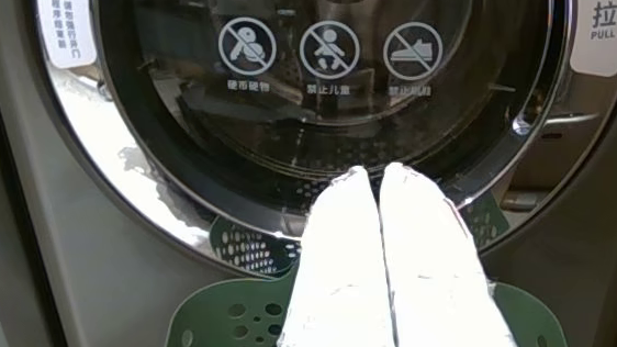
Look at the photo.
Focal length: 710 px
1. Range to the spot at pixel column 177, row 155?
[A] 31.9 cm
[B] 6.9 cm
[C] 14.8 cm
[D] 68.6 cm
[D]
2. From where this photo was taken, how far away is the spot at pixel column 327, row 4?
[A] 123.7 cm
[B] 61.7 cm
[B]
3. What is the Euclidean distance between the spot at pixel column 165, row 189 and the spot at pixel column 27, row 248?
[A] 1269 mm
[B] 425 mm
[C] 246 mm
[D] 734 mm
[C]
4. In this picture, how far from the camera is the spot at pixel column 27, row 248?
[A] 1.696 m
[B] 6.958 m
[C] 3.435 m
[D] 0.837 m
[D]
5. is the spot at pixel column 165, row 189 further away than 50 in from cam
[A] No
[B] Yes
[A]
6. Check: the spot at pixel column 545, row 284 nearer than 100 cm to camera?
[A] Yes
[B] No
[A]
